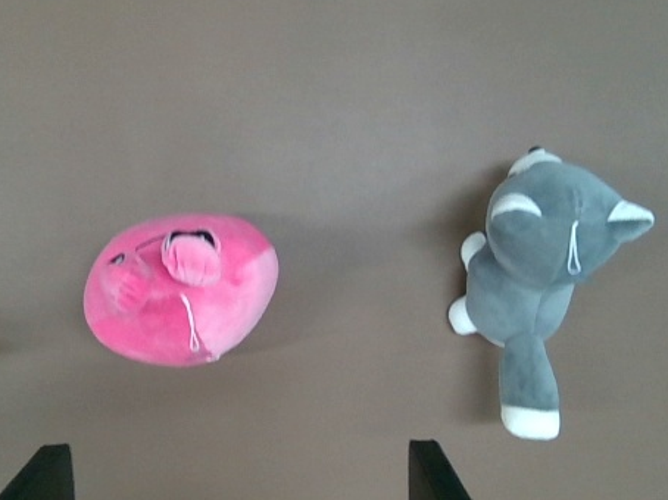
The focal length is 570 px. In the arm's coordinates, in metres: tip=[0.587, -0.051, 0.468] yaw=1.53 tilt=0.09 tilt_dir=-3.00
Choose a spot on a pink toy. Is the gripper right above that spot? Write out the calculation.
Pink toy: pixel (181, 286)
Where the gripper would land: (270, 292)
Error right in the picture ≈ -0.073 m
Error up in the picture ≈ 0.016 m
Picture right, in the arm's axes = (cos(yaw), sin(yaw)) = (cos(1.53), sin(1.53)) = (0.041, 0.999)
Picture up, in the arm's axes = (-sin(yaw), cos(yaw)) = (-0.999, 0.041)
Move = error right · picture right + error up · picture up = -0.073 · (0.041, 0.999) + 0.016 · (-0.999, 0.041) = (-0.019, -0.072) m
New position = tip + move = (0.587, -0.051) + (-0.019, -0.072) = (0.568, -0.123) m
Length of the move = √((-0.019)² + (-0.072)²) = 0.074 m
Lined up (within 0.02 m)? 0.074 ≥ 0.02, so no
